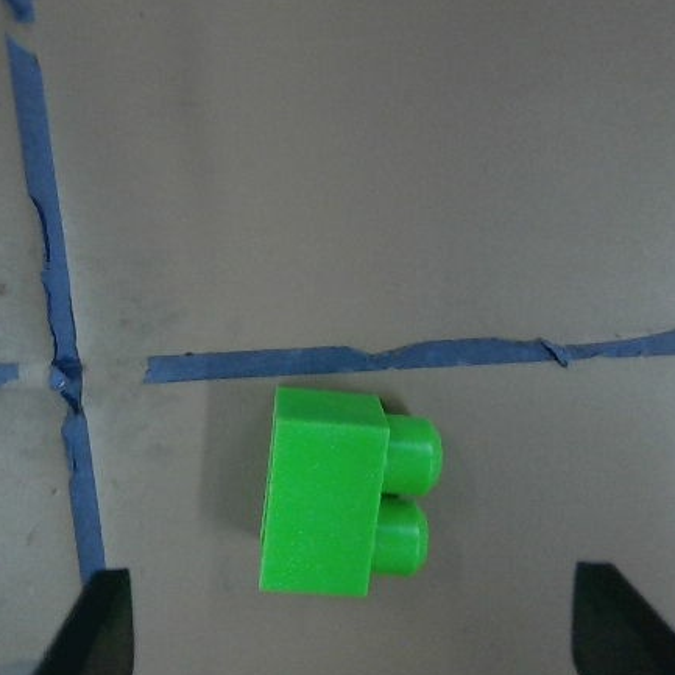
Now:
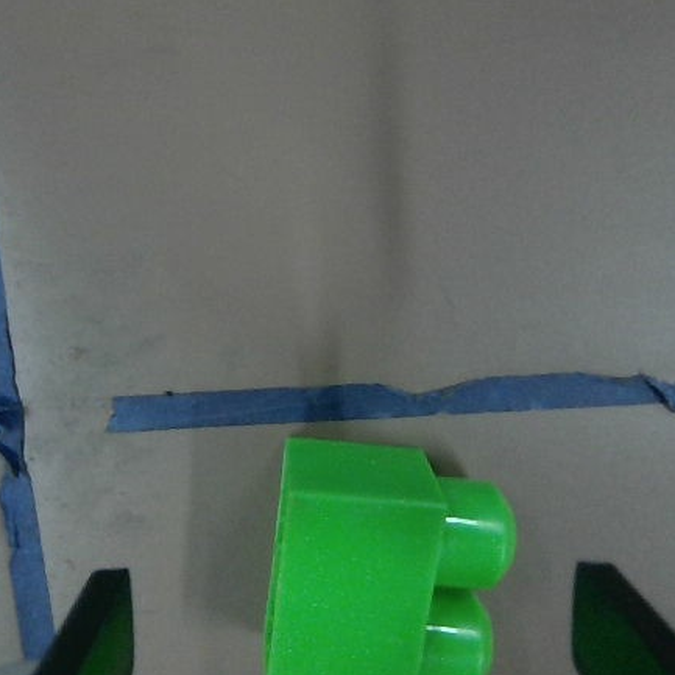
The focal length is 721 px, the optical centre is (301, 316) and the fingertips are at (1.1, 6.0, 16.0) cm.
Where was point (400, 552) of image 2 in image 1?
[357, 466]
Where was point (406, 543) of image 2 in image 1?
[361, 458]
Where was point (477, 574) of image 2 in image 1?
[413, 483]
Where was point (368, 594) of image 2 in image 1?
[334, 497]
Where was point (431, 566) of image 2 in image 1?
[379, 476]
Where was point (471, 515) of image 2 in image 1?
[409, 440]
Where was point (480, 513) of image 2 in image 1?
[416, 439]
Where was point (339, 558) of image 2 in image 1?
[313, 470]
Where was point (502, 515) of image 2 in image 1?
[432, 440]
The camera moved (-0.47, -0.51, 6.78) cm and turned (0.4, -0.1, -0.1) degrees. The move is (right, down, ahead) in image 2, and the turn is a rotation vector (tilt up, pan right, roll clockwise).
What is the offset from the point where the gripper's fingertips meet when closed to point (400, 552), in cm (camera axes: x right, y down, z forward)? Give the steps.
In image 1: (357, 466)
Lens distortion: small
Without the rotation = (357, 466) rotated by (-0.4, 0.1, 0.1) degrees = (358, 471)
Parallax in y = 471 − 552 = -81 px
Pixels from centre = 471 − 316 = 155 px
Depth = (focal length × move down − pixels from centre × move ahead) / parallax = (721 × (-0.51) − 155 × 6.78) / (-81) = (-367.71 − 1050.9) / (-81) = -1418.61 / (-81) = 17.5 cm
Right of the camera = (x − centre x) × depth / focal length = (400 − 301) × 17.5 / 721 = 2.4 cm
Down from the camera = (y − centre y) × depth / focal length = (552 − 316) × 17.5 / 721 = 5.7 cm
Offset = (right, down, depth) − fingertips = (2.4, 5.7, 17.5) − (1.1, 6.0, 16.0) = (1.3, -0.3, 1.5) cm
Is that point where the fingertips would close? no
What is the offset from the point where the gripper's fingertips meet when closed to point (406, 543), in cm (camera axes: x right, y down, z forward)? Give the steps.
In image 1: (361, 458)
Lens distortion: small
Without the rotation = (361, 458) rotated by (-0.4, 0.1, 0.1) degrees = (362, 463)
Parallax in y = 463 − 543 = -80 px
Pixels from centre = 463 − 316 = 147 px
Depth = (focal length × move down − pixels from centre × move ahead) / parallax = (721 × (-0.51) − 147 × 6.78) / (-80) = (-367.71 − 996.66) / (-80) = -1364.37 / (-80) = 17.1 cm
Right of the camera = (x − centre x) × depth / focal length = (406 − 301) × 17.1 / 721 = 2.5 cm
Down from the camera = (y − centre y) × depth / focal length = (543 − 316) × 17.1 / 721 = 5.4 cm
Offset = (right, down, depth) − fingertips = (2.5, 5.4, 17.1) − (1.1, 6.0, 16.0) = (1.4, -0.6, 1.1) cm
Is that point where the fingertips would close? maybe
